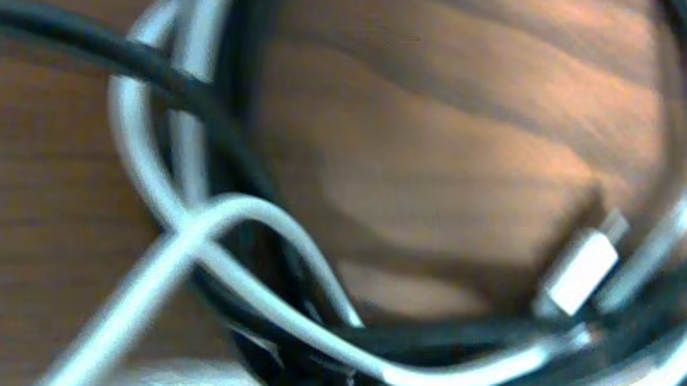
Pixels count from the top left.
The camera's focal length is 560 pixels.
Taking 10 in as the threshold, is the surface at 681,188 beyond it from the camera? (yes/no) No.
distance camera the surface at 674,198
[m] 0.136 m.
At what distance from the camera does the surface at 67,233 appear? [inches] 3.4 in.
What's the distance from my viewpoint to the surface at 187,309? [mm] 97 mm.
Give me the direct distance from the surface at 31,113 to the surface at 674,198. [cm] 13.9 cm.
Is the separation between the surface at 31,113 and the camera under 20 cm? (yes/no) Yes.
